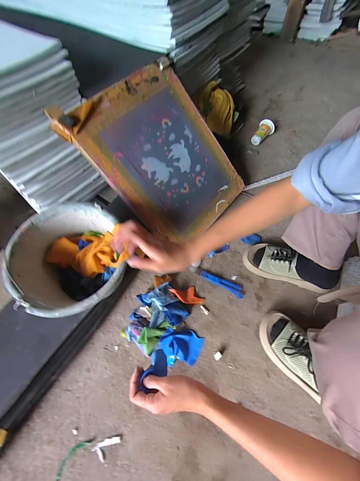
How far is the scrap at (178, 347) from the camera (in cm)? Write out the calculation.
Edges: (158, 346), (202, 346)
True size ≈ 11.4 cm
Apparent size = 202 − 158 = 44 px
Focal length ≈ 190 px
Depth = focal length × true size / apparent size = 190 × 11.4 / 44 = 49.2 cm
